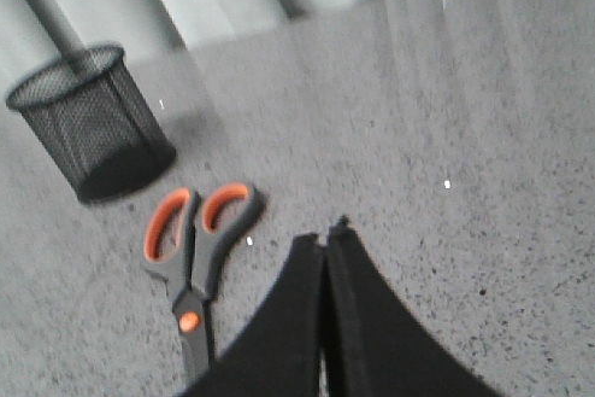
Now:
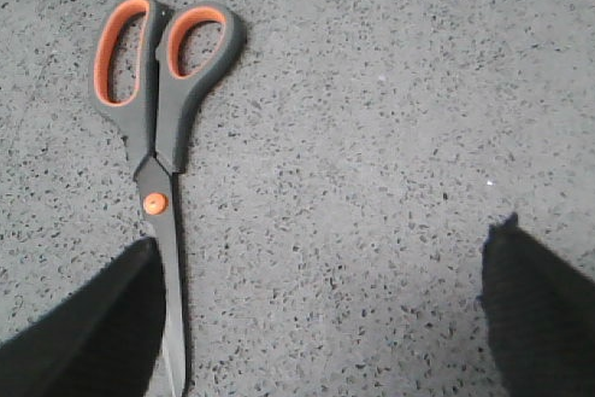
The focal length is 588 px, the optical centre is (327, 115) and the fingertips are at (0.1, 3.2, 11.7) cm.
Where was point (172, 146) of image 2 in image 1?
[205, 278]
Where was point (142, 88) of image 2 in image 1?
[181, 245]
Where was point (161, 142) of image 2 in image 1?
[196, 277]
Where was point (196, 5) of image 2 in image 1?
[225, 185]
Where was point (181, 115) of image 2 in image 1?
[212, 256]
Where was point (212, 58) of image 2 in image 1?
[237, 216]
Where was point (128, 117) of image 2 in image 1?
[169, 266]
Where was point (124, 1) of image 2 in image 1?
[170, 194]
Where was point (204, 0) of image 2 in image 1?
[231, 182]
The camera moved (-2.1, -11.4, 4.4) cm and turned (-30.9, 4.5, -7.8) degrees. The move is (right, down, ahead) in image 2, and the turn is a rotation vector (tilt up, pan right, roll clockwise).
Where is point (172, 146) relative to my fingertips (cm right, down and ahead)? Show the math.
Same point in image 1: (205, 278)
Lens distortion: small
Without the rotation = (205, 278) rotated by (30.9, -4.5, 7.8) degrees = (155, -69)
Parallax in y = -69 − 146 = -215 px
Pixels from centre = -69 − 115 = -184 px
Depth = (focal length × move down − pixels from centre × move ahead) ÷ parallax = (588 × (-11.4) − (-184) × 4.4) ÷ (-215) = (-6703.2 − (-809.6)) ÷ (-215) = -5893.6 ÷ (-215) = 27.4 cm
Right of the camera = (x − centre x) × depth ÷ focal length = (172 − 327) × 27.4 ÷ 588 = -7.2 cm
Down from the camera = (y − centre y) × depth ÷ focal length = (146 − 115) × 27.4 ÷ 588 = 1.4 cm
From the fingertips = (right, down, depth) − fingertips = (-7.2, 1.4, 27.4) − (0.1, 3.2, 11.7) = (-7.3, -1.8, 15.7) cm
Between the fingers? no
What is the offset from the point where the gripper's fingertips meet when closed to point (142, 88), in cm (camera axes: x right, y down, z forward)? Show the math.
Same point in image 1: (181, 245)
Lens distortion: small
Without the rotation = (181, 245) rotated by (30.9, -4.5, 7.8) degrees = (129, -108)
Parallax in y = -108 − 88 = -196 px
Pixels from centre = -108 − 115 = -223 px
Depth = (focal length × move down − pixels from centre × move ahead) ÷ parallax = (588 × (-11.4) − (-223) × 4.4) ÷ (-196) = (-6703.2 − (-981.2)) ÷ (-196) = -5722 ÷ (-196) = 29.2 cm
Right of the camera = (x − centre x) × depth ÷ focal length = (142 − 327) × 29.2 ÷ 588 = -9.2 cm
Down from the camera = (y − centre y) × depth ÷ focal length = (88 − 115) × 29.2 ÷ 588 = -1.3 cm
From the fingertips = (right, down, depth) − fingertips = (-9.2, -1.3, 29.2) − (0.1, 3.2, 11.7) = (-9.3, -4.5, 17.5) cm
Between the fingers? no
